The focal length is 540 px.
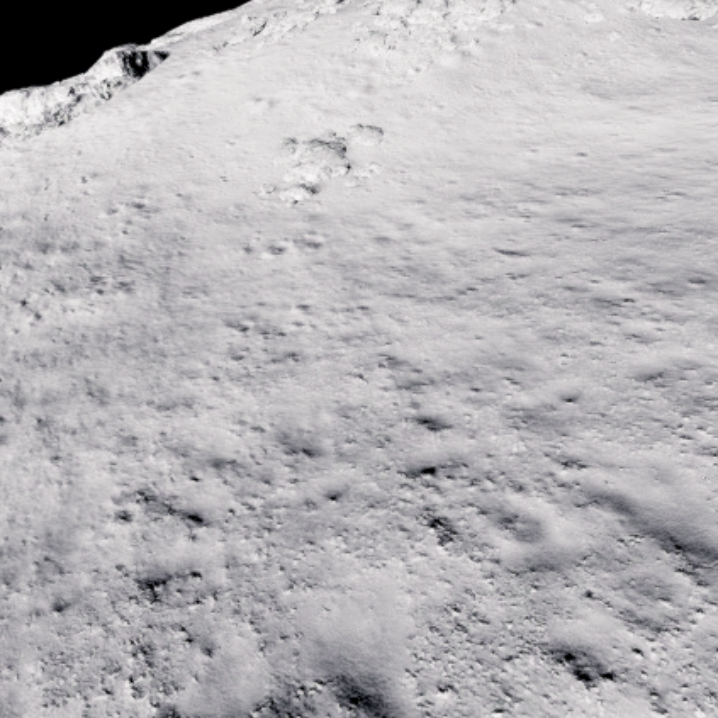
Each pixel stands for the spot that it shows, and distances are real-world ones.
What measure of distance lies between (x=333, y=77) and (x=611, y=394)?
21839 mm

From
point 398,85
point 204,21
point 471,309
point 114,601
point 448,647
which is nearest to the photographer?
point 448,647

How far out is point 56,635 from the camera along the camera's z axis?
7940 millimetres

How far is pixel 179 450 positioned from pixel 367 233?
8486mm

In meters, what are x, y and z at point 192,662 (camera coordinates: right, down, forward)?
(-2.01, 3.66, 7.13)

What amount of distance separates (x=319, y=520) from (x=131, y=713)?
3073 millimetres

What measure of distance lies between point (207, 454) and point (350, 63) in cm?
2202

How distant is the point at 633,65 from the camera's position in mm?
19749

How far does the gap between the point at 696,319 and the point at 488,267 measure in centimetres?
469

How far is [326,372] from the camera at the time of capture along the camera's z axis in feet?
36.9

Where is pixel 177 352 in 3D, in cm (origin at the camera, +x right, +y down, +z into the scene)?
(-434, -23, 1325)

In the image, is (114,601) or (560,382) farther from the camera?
(560,382)

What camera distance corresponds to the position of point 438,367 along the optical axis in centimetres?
1052

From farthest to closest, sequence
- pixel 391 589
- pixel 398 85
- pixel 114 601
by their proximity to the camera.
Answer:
pixel 398 85, pixel 114 601, pixel 391 589

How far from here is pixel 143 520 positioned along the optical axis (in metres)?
9.31

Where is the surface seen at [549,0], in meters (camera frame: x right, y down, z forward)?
(9.21, -17.35, 24.32)

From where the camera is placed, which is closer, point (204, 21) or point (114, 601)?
point (114, 601)

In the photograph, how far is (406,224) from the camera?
15764mm

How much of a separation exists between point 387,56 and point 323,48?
4.63 meters

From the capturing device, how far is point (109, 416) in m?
11.8

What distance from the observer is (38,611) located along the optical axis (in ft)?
27.4

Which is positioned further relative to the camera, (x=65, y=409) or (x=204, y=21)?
(x=204, y=21)

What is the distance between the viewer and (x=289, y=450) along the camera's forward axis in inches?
384
